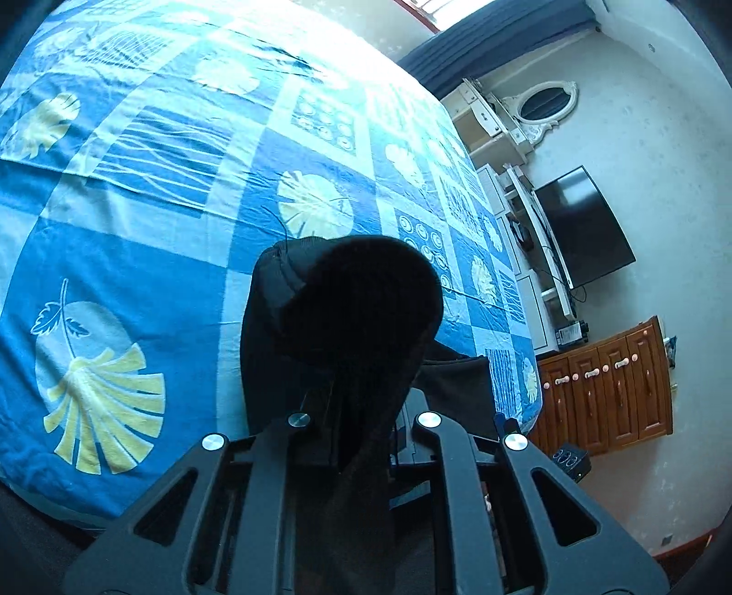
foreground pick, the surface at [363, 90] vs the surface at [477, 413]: The surface at [477, 413].
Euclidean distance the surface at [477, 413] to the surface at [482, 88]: 338.3 centimetres.
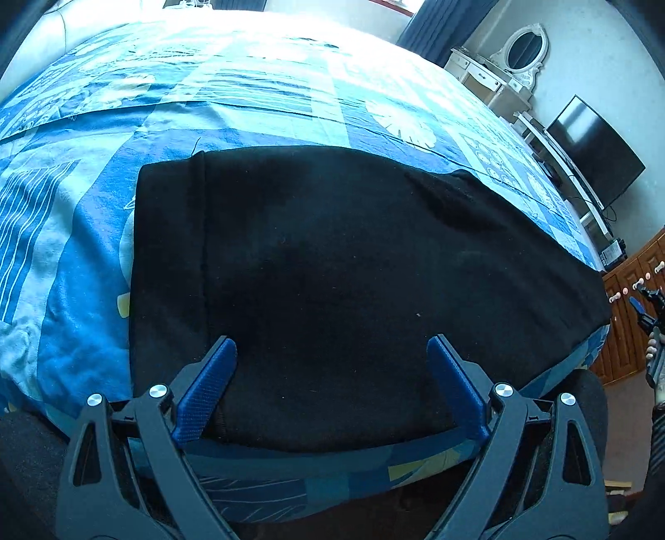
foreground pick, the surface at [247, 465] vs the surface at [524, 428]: The surface at [524, 428].
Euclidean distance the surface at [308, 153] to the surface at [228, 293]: 10.4 centimetres.
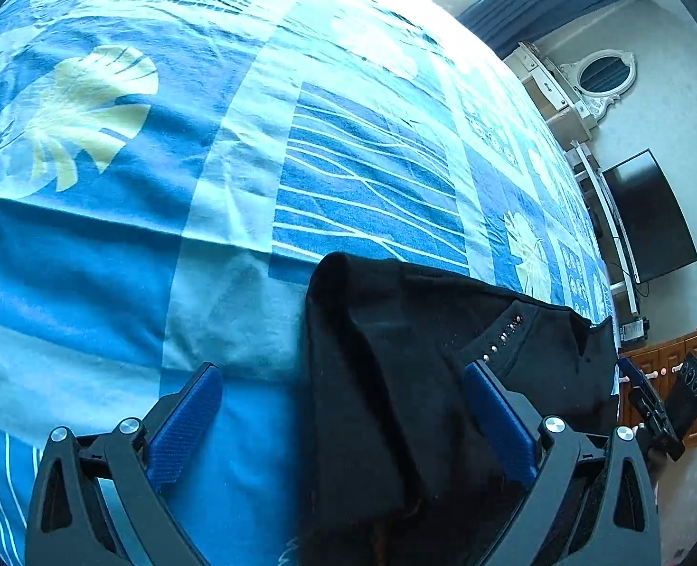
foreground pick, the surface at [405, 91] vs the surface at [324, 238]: The surface at [324, 238].
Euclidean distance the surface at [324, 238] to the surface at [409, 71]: 28.3 centimetres.
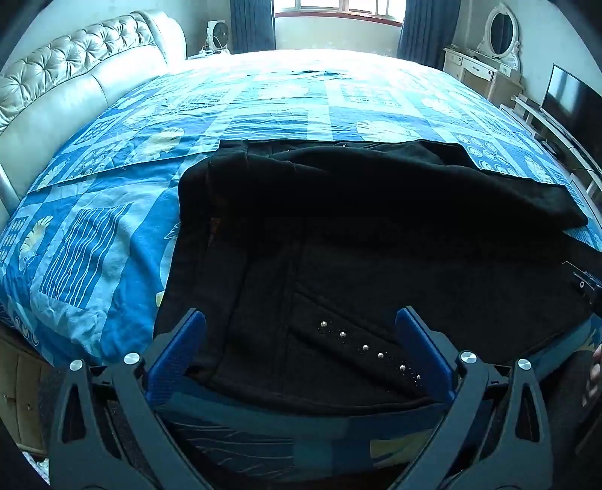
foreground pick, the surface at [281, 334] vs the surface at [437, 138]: The surface at [281, 334].
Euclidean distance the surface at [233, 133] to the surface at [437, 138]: 36.6 centimetres.
